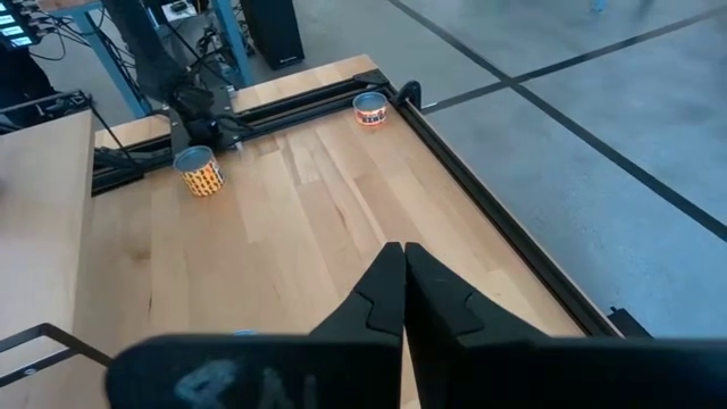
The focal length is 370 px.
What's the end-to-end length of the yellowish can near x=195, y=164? Roughly 3.4 inches.
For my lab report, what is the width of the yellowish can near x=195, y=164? Roughly 2.2 inches.
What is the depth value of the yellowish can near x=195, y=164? Roughly 23.5 inches.
